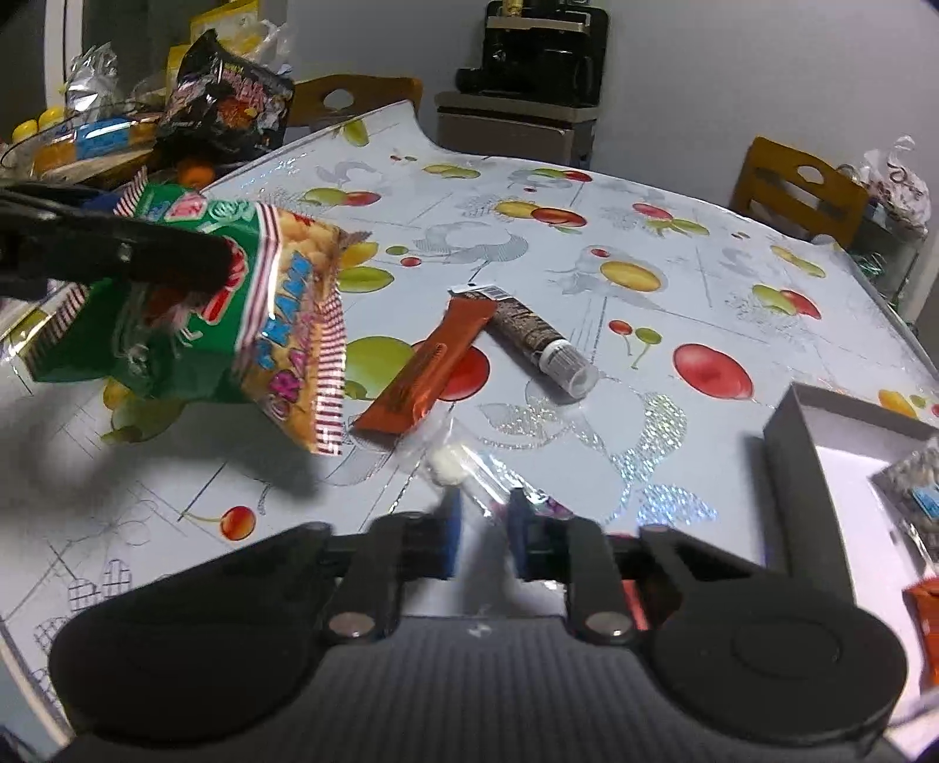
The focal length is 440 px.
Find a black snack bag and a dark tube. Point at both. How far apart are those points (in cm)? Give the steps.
Black snack bag: at (229, 106), depth ≈ 44.1 cm
Dark tube: at (534, 341), depth ≈ 23.7 cm
Gap across the image ≈ 53.0 cm
Depth gap = 44.1 − 23.7 = 20.4 cm
Total distance = √(gap across the image² + depth gap²) = √(53.0² + 20.4²) = 56.8 cm
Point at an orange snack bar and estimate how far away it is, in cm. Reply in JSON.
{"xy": [429, 367], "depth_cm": 22.3}
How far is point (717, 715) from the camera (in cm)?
3.4
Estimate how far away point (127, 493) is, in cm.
16.0
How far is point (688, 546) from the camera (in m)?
0.08
